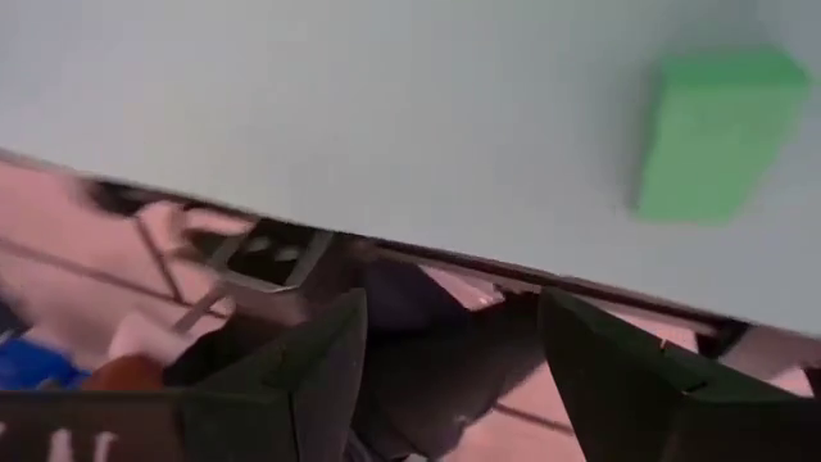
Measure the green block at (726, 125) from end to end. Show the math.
Physical size ~ 5.9 cm
Edges: (709, 222), (741, 50)
Size in the image = sqrt((741 - 709)**2 + (222 - 50)**2) = 175 px
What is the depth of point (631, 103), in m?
0.135
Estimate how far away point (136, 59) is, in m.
0.191
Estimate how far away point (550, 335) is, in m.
0.098
